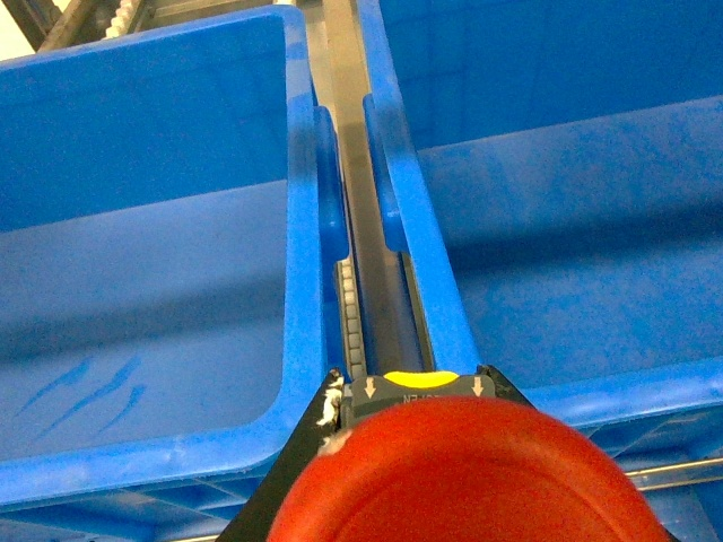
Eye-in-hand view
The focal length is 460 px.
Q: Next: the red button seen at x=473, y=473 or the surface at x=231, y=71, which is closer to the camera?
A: Closer: the red button seen at x=473, y=473
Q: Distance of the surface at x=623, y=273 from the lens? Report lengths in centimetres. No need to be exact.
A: Its depth is about 35 cm.
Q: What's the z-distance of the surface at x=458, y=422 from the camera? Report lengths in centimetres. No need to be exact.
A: 7 cm.
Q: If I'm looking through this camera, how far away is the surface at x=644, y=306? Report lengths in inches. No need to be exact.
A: 13 in or so.
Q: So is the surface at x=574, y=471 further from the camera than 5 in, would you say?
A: nope
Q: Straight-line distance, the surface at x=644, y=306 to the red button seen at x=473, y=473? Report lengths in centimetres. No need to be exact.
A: Looks like 33 cm.
